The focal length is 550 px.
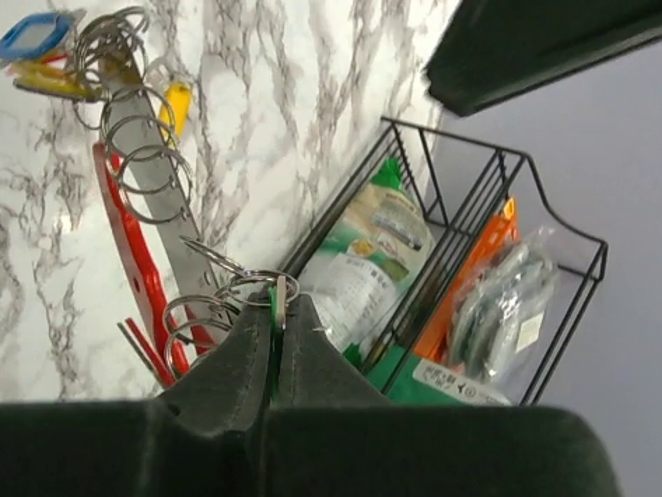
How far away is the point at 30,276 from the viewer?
362 mm

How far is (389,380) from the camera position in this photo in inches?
18.04

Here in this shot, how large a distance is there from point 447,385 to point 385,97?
12.82 inches

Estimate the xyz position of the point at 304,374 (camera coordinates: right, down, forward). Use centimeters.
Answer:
(-0.4, 2.1, 9.0)

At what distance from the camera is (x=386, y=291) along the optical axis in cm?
53.2

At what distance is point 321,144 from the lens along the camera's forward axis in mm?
555

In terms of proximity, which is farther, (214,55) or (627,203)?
(627,203)

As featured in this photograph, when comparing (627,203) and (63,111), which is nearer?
(63,111)

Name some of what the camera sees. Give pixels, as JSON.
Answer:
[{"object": "yellow key", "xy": [42, 80]}]

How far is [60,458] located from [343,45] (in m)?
0.55

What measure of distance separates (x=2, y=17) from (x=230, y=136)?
0.19 meters

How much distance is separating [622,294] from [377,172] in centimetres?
31.1

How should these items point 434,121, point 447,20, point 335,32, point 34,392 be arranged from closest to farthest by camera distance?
point 34,392 < point 335,32 < point 447,20 < point 434,121

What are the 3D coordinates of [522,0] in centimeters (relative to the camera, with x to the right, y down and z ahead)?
(3.4, -4.5, 9.8)

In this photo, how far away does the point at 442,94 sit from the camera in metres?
0.11

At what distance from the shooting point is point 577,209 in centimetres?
65.1

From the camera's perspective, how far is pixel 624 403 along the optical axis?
649mm

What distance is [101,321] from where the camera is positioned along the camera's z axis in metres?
0.42
